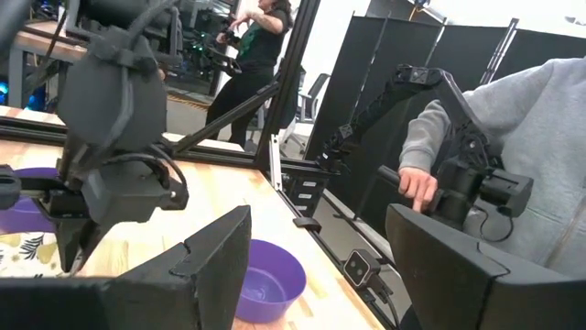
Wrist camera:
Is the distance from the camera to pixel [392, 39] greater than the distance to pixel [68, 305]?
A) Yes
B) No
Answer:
A
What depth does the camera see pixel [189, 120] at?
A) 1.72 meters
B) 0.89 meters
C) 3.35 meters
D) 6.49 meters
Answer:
C
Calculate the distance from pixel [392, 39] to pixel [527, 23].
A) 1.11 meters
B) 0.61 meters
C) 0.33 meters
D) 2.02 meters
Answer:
A
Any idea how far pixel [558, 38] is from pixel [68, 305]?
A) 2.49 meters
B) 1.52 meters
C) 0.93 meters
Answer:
A
